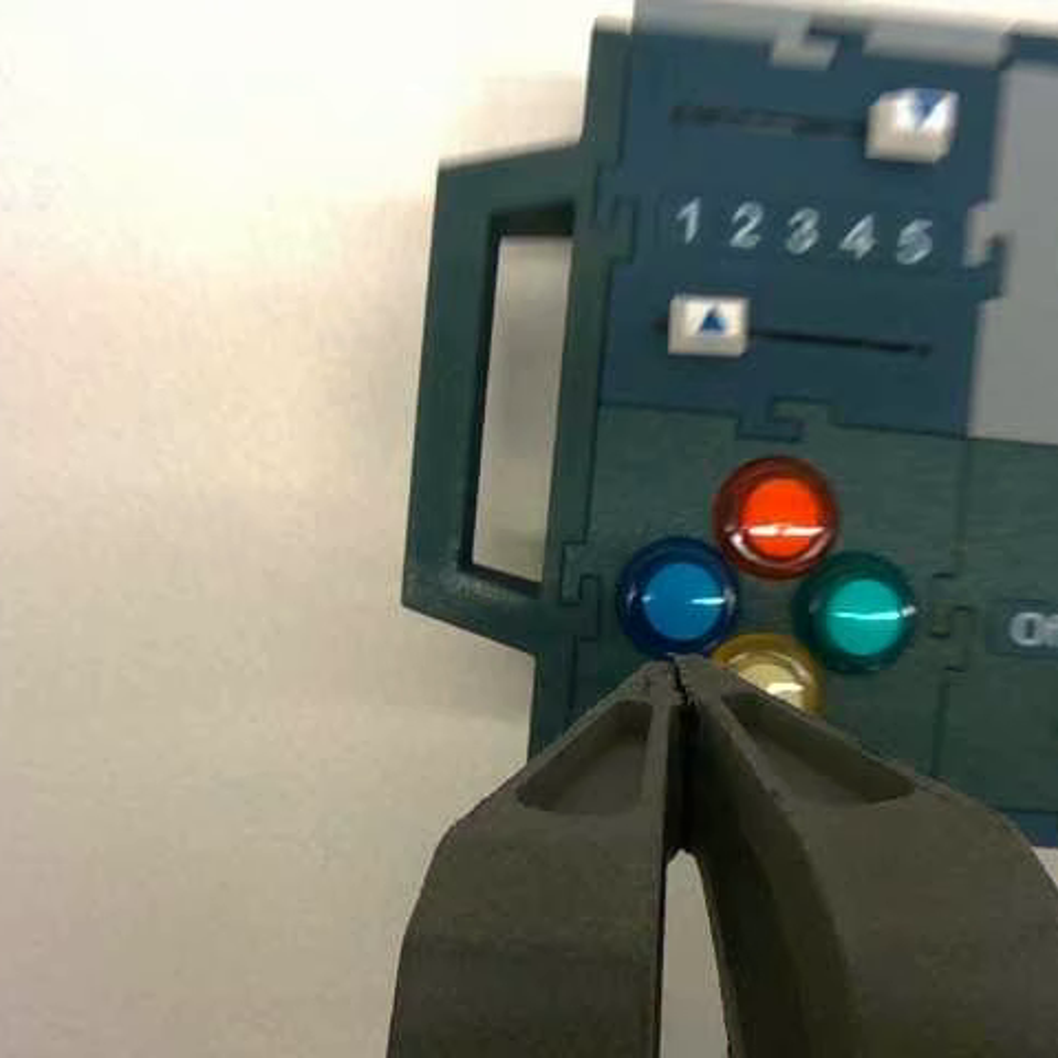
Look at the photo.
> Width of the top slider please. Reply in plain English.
Edge to edge, the top slider spans 0.021 meters.
